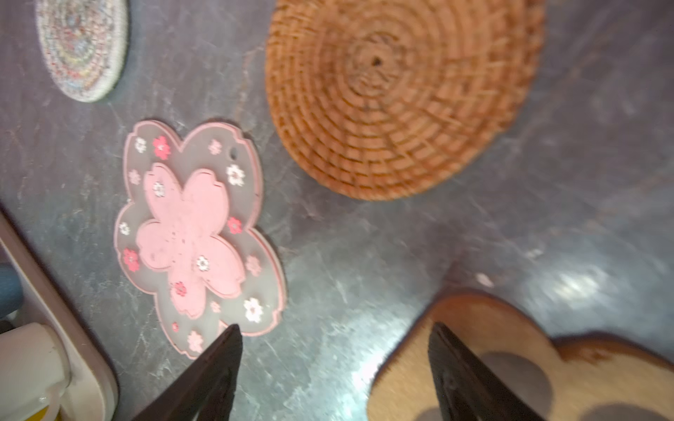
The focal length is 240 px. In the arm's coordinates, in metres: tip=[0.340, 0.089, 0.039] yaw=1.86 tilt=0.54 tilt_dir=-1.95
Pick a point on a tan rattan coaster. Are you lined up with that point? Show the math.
Tan rattan coaster: pixel (398, 82)
Going straight down, the gripper lands at: (352, 304)
Gap right in the image ≈ 0.020 m
Gap up in the image ≈ 0.094 m
Image right, in the arm's axes = (cos(yaw), sin(yaw)) = (cos(1.86), sin(1.86)) = (-0.285, 0.958)
Image up, in the arm's axes = (-sin(yaw), cos(yaw)) = (-0.958, -0.285)
Move = gap right · image right + gap up · image up = 0.020 · (-0.285, 0.958) + 0.094 · (-0.958, -0.285) = (-0.096, -0.008) m
New position = tip + move = (0.340, 0.089) + (-0.096, -0.008) = (0.244, 0.081) m
Length of the move = √((-0.096)² + (-0.008)²) = 0.096 m
Lined up (within 0.02 m)? 0.096 ≥ 0.02, so no
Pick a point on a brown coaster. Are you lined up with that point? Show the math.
Brown coaster: pixel (590, 379)
Going straight down, the gripper lands at: (352, 304)
Gap right in the image ≈ 0.087 m
Gap up in the image ≈ -0.003 m
Image right, in the arm's axes = (cos(yaw), sin(yaw)) = (cos(1.86), sin(1.86)) = (-0.285, 0.958)
Image up, in the arm's axes = (-sin(yaw), cos(yaw)) = (-0.958, -0.285)
Move = gap right · image right + gap up · image up = 0.087 · (-0.285, 0.958) + (-0.003) · (-0.958, -0.285) = (-0.022, 0.084) m
New position = tip + move = (0.340, 0.089) + (-0.022, 0.084) = (0.318, 0.173) m
Length of the move = √((-0.022)² + 0.084²) = 0.087 m
Lined up (within 0.02 m)? 0.087 ≥ 0.02, so no
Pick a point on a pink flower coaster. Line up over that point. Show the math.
Pink flower coaster: pixel (195, 256)
Going straight down, the gripper lands at: (352, 304)
Gap right in the image ≈ -0.107 m
Gap up in the image ≈ 0.010 m
Image right, in the arm's axes = (cos(yaw), sin(yaw)) = (cos(1.86), sin(1.86)) = (-0.285, 0.958)
Image up, in the arm's axes = (-sin(yaw), cos(yaw)) = (-0.958, -0.285)
Move = gap right · image right + gap up · image up = -0.107 · (-0.285, 0.958) + 0.010 · (-0.958, -0.285) = (0.021, -0.105) m
New position = tip + move = (0.340, 0.089) + (0.021, -0.105) = (0.361, -0.016) m
Length of the move = √(0.021² + (-0.105)²) = 0.107 m
Already lined up (within 0.02 m)? 0.107 ≥ 0.02, so no
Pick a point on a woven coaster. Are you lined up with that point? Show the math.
Woven coaster: pixel (83, 28)
Going straight down, the gripper lands at: (352, 304)
Gap right in the image ≈ -0.193 m
Gap up in the image ≈ 0.152 m
Image right, in the arm's axes = (cos(yaw), sin(yaw)) = (cos(1.86), sin(1.86)) = (-0.285, 0.958)
Image up, in the arm's axes = (-sin(yaw), cos(yaw)) = (-0.958, -0.285)
Move = gap right · image right + gap up · image up = -0.193 · (-0.285, 0.958) + 0.152 · (-0.958, -0.285) = (-0.091, -0.228) m
New position = tip + move = (0.340, 0.089) + (-0.091, -0.228) = (0.249, -0.139) m
Length of the move = √((-0.091)² + (-0.228)²) = 0.245 m
Lined up (within 0.02 m)? 0.245 ≥ 0.02, so no
